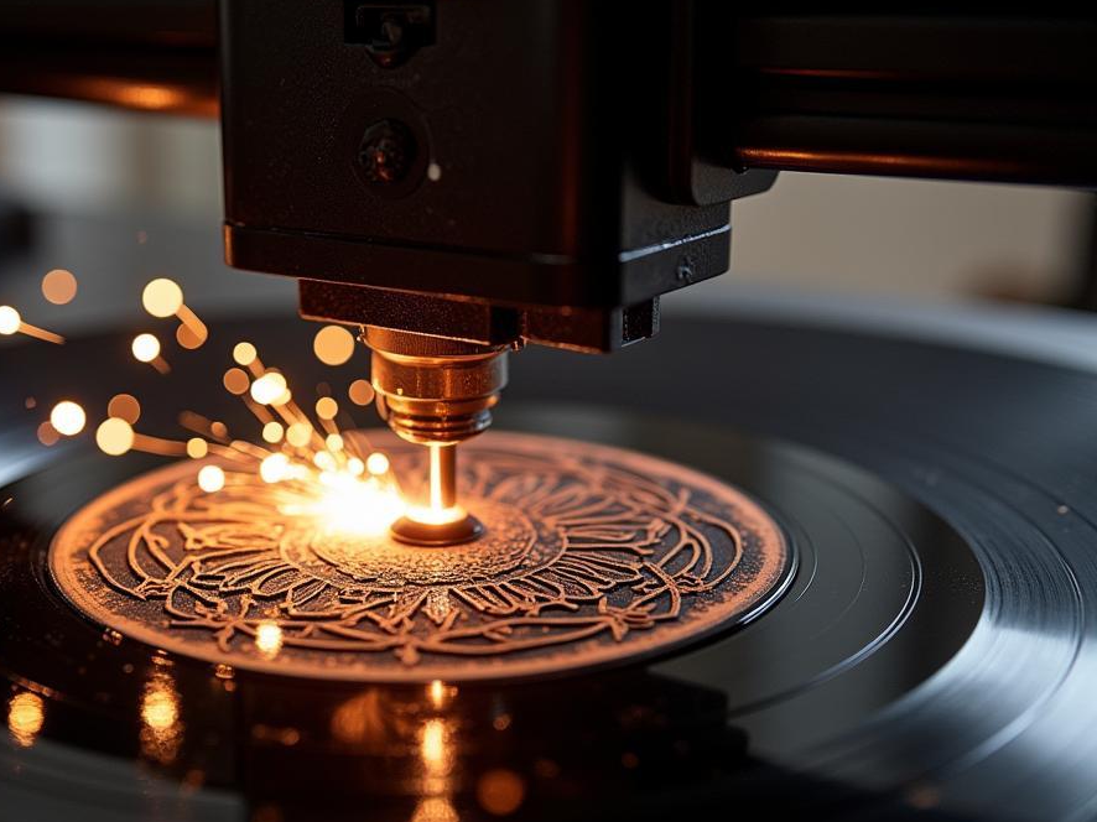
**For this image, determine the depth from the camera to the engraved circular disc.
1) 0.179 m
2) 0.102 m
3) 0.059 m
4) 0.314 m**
4

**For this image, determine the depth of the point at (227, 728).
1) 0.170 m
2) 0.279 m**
2

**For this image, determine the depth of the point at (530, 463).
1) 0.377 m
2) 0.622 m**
1

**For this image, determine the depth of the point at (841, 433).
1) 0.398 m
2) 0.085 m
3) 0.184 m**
1

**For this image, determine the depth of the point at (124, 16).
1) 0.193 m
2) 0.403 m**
2

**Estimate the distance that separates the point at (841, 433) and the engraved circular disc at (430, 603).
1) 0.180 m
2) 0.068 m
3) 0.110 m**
3

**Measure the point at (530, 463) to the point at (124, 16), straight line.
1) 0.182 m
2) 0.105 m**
2

